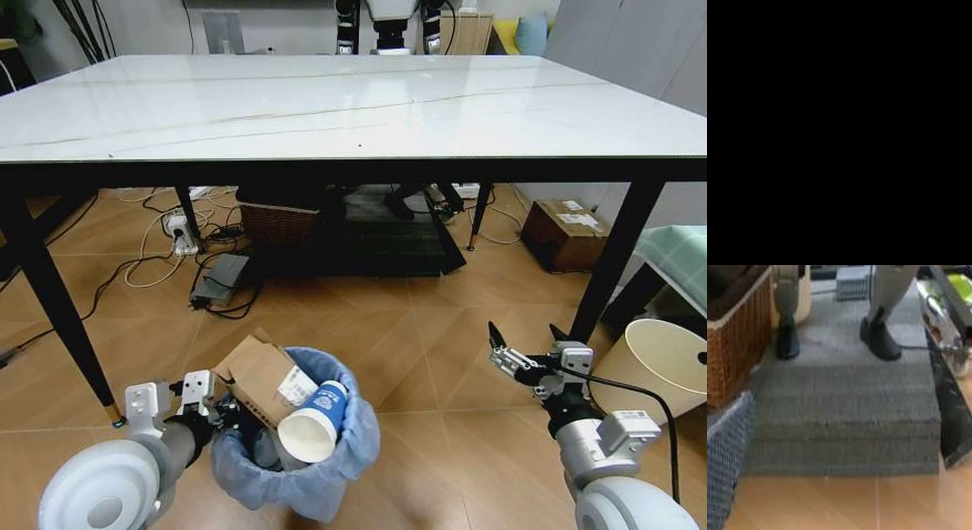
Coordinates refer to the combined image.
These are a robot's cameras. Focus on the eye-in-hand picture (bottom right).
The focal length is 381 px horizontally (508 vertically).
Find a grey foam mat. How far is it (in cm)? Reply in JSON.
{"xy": [847, 400], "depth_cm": 92.5}
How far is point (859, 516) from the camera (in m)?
0.805
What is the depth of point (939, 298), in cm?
151.4
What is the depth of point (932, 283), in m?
1.677
